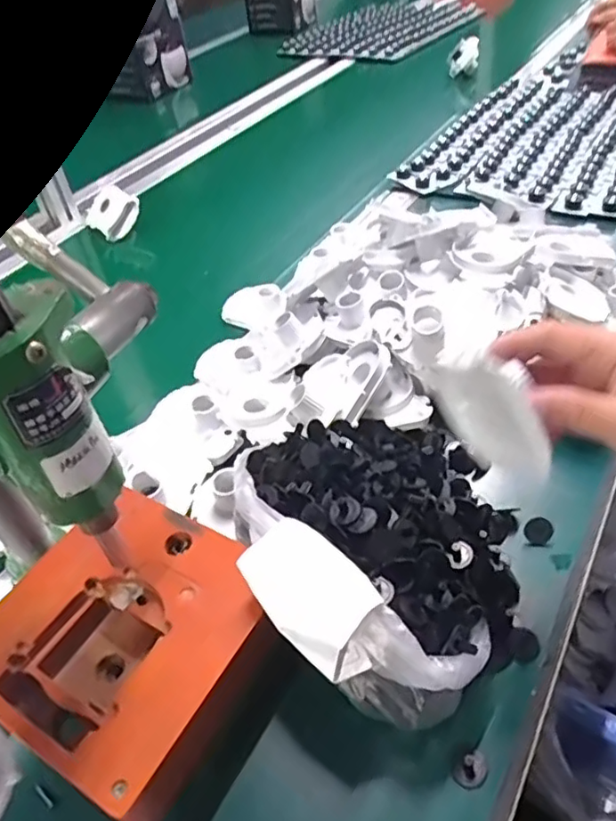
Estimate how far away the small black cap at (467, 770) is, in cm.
34.5
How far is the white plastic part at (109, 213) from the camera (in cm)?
87.4
